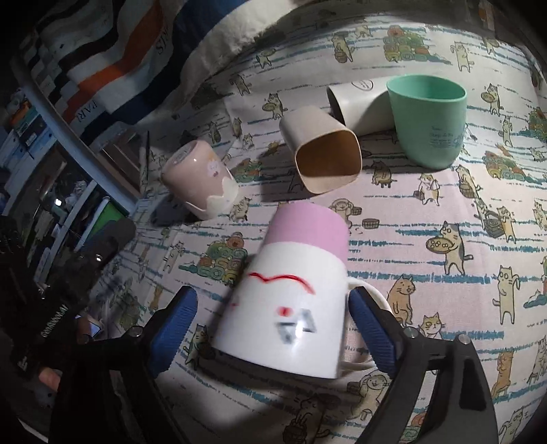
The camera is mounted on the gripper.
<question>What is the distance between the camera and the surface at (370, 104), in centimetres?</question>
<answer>about 19.9 centimetres</answer>
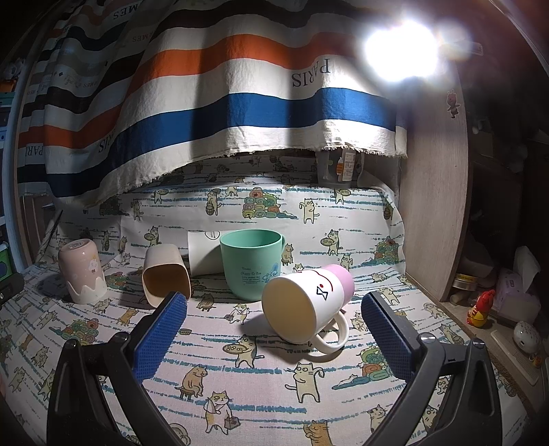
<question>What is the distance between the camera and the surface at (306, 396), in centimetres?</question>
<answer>about 14.8 centimetres</answer>
